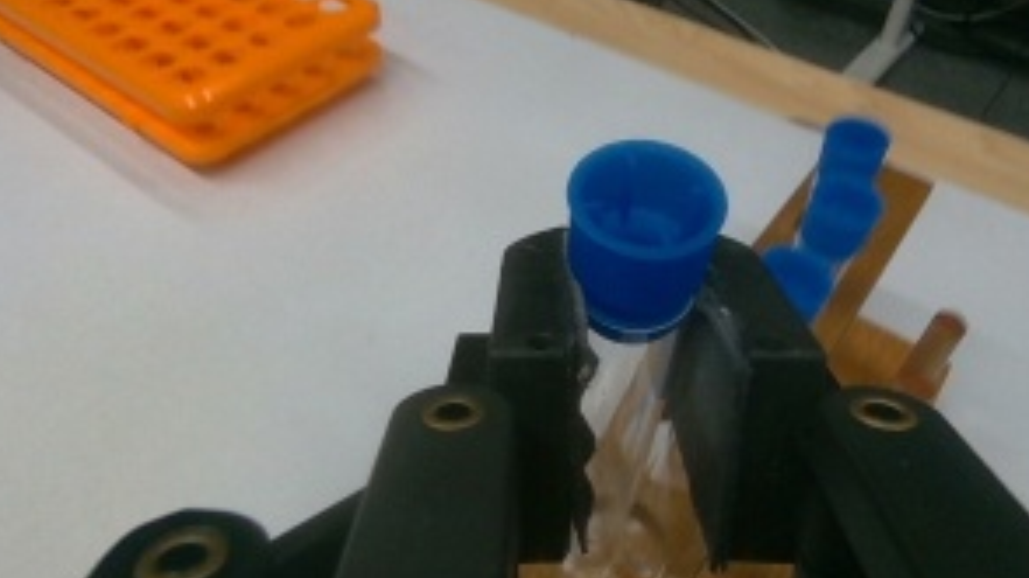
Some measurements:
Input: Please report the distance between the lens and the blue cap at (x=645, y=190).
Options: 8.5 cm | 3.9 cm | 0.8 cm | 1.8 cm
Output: 8.5 cm
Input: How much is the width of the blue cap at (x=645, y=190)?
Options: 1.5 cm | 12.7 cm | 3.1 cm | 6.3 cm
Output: 1.5 cm
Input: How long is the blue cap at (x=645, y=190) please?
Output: 2.2 cm.
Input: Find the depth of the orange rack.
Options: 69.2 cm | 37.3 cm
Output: 37.3 cm
